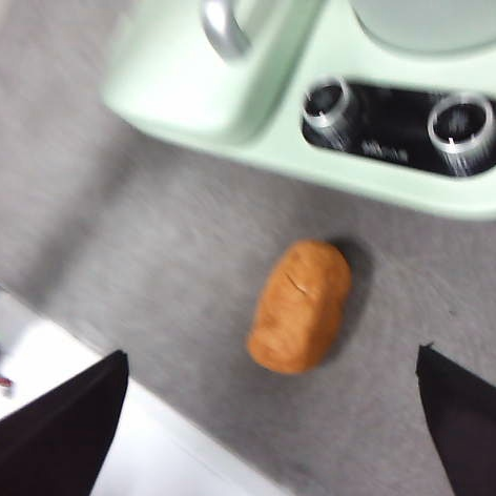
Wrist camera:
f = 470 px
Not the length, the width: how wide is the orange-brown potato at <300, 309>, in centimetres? 6 cm
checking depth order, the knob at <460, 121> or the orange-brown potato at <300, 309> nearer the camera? the knob
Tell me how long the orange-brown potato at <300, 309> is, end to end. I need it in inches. 4 in
